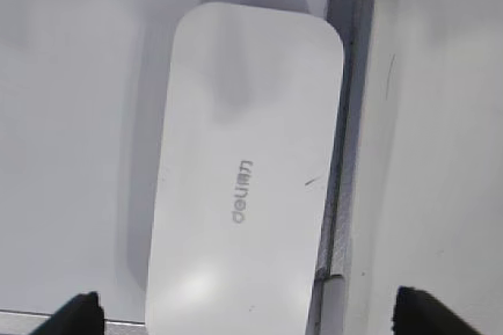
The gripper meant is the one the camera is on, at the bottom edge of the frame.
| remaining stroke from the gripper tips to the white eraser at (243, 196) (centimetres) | 9.0 |
